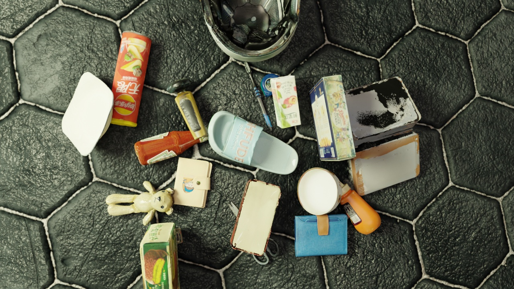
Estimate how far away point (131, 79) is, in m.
0.834
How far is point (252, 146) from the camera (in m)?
0.842
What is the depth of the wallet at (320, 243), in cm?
92.0
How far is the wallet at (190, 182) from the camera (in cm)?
89.9
